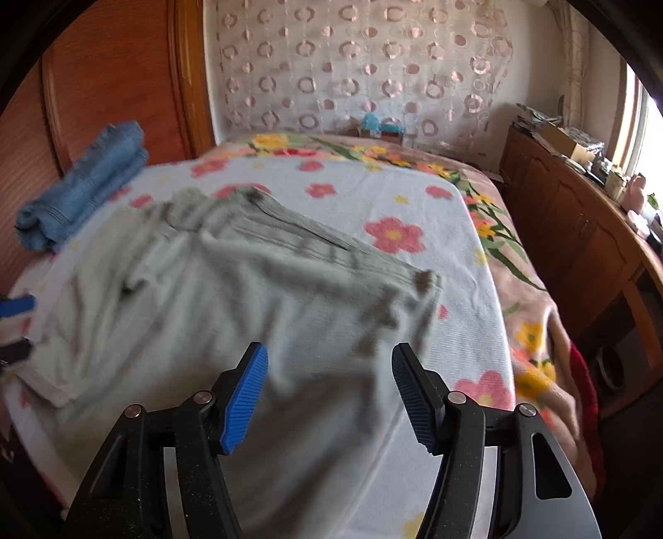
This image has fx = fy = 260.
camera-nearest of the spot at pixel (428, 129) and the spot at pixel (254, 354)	spot at pixel (254, 354)
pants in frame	yes
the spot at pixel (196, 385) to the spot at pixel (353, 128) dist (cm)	191.4
